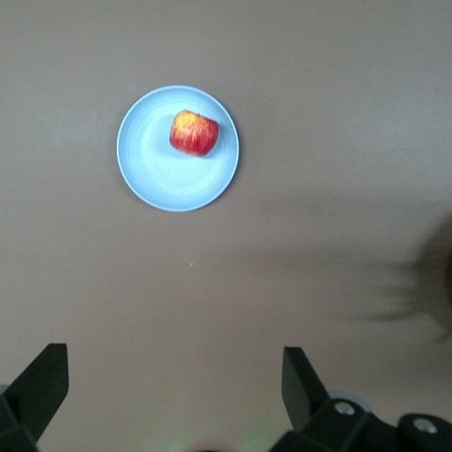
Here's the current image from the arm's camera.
Operator: Lateral shift needed to align the end effector with the apple at 194,132?
Robot: 3 millimeters to the right
Operator: Give the along-axis distance from the fingertip plane to the apple at 194,132.
Robot: 392 millimeters
